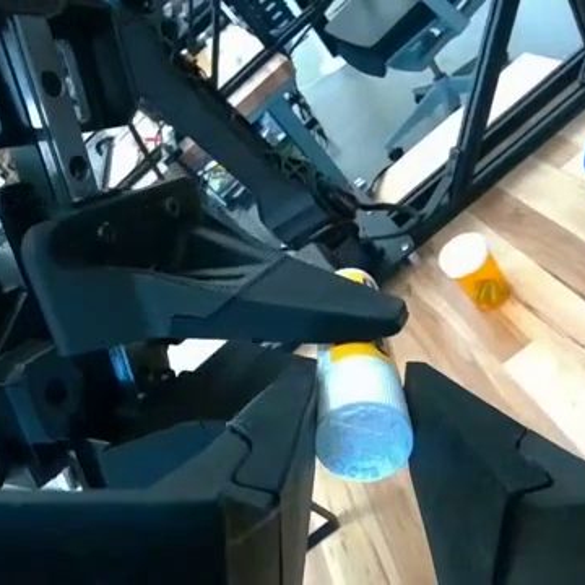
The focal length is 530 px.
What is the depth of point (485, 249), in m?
0.471
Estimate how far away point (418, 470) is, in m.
0.094
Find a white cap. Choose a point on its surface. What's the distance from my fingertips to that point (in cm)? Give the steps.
Where the fingertips would meet: at (369, 388), depth ≈ 11.0 cm
White cap: at (463, 254), depth ≈ 48.2 cm
Forward = object depth - fingertip depth = 48.2 - 11.0 = 37.2 cm
Right of the fingertips ≈ 12.1 cm
Down from the fingertips ≈ -5.8 cm
Straight-line distance = sqrt(forward^2 + right^2 + down^2) = sqrt(37.2^2 + 12.1^2 + (-5.8)^2) = 39.5 cm
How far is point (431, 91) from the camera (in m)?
2.320
